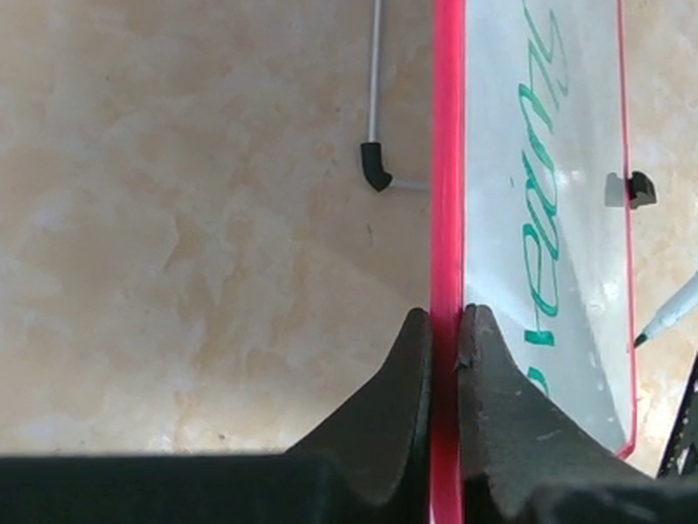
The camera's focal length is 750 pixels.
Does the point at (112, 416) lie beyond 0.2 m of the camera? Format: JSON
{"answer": true}
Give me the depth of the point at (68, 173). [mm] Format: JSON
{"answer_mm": 344}
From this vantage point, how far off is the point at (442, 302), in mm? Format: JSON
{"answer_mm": 136}
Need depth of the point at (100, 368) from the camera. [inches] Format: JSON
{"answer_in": 13.4}
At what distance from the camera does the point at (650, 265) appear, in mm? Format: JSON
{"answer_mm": 459}
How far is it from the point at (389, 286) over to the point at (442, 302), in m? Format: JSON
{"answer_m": 0.255}
